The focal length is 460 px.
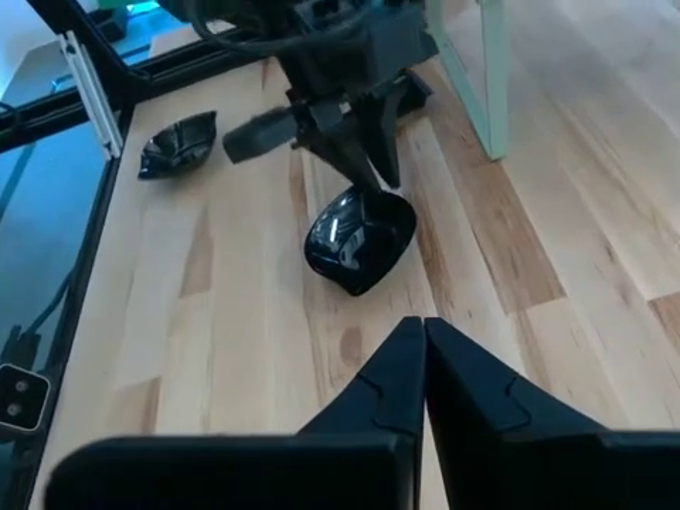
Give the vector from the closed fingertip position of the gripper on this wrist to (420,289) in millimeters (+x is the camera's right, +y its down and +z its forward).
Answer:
(39, 7, 231)

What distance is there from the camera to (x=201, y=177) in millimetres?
505

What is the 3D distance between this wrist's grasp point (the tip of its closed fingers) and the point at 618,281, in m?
0.247

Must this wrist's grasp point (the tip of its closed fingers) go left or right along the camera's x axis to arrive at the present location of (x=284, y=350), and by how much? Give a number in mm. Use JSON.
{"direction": "left", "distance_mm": 62}

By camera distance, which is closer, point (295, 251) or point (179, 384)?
point (179, 384)

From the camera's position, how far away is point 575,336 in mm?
280

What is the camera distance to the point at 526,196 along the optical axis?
35.4cm

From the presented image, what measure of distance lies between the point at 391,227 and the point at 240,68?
1.287 feet

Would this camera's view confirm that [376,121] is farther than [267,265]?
No

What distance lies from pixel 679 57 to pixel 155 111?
597 millimetres

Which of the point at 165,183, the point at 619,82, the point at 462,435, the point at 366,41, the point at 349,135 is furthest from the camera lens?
the point at 165,183

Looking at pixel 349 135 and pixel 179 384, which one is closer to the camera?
pixel 349 135

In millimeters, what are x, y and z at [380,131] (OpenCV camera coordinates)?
(32, -95, 351)

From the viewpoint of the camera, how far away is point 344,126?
32.2 centimetres

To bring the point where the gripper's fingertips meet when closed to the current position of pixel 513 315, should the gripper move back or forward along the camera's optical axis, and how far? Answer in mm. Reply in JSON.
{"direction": "forward", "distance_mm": 195}

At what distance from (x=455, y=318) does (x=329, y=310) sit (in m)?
0.097

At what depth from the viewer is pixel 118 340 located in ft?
1.342

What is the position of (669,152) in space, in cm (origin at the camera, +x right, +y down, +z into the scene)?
(25.7, -8.0, 33.2)

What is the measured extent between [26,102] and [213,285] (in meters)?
0.510

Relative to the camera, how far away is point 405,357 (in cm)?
8.0

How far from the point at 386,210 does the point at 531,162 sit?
133 millimetres

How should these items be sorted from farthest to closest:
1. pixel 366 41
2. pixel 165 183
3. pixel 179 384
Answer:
pixel 165 183 > pixel 179 384 > pixel 366 41

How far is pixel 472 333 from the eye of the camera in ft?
1.002

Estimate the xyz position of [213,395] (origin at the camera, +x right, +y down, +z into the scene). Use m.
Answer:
(-0.092, 0.104, 0.346)

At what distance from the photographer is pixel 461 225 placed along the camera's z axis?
0.359 meters

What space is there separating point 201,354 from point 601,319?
293mm

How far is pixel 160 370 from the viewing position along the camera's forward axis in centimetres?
37.6
